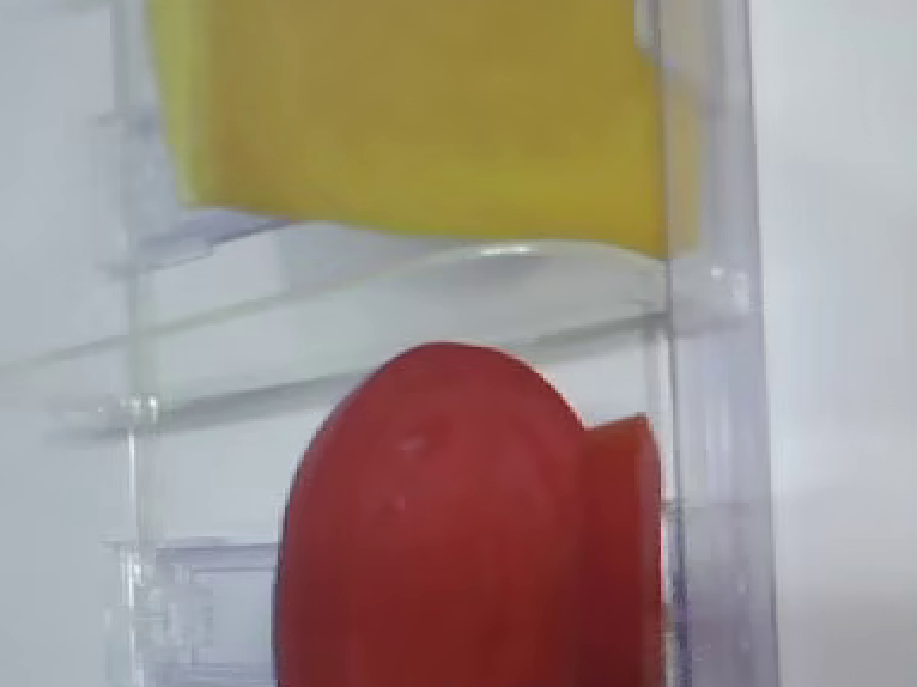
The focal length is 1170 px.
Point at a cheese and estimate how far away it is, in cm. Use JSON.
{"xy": [405, 99], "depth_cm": 17.8}
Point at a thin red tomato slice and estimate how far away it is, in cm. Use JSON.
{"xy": [609, 506], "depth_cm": 10.8}
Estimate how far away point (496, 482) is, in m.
0.19
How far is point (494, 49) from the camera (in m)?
0.18
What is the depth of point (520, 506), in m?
0.19
